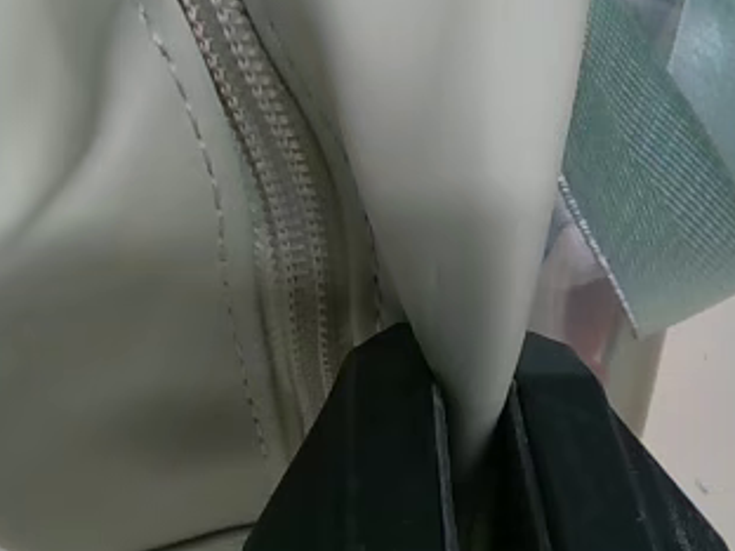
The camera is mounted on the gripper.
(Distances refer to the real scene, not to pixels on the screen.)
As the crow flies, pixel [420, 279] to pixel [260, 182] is 3 cm.
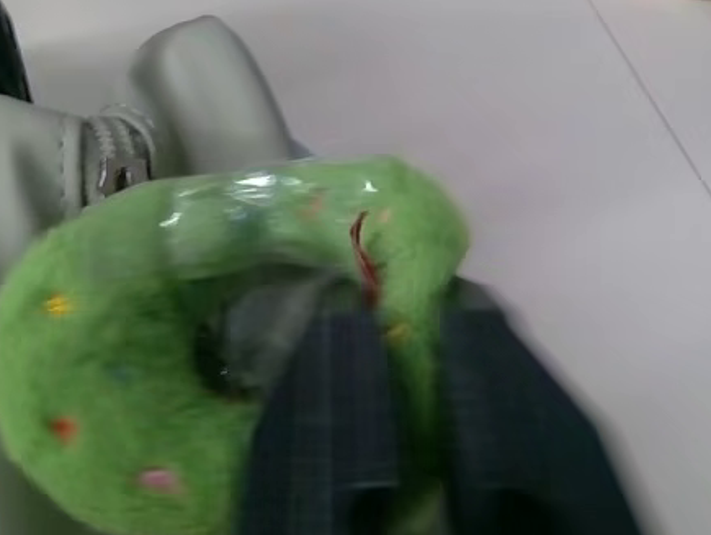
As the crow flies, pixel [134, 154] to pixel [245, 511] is 8 cm.
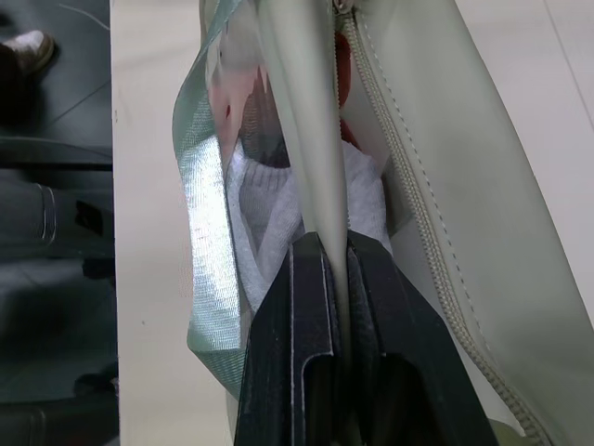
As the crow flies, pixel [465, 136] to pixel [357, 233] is 4 cm.
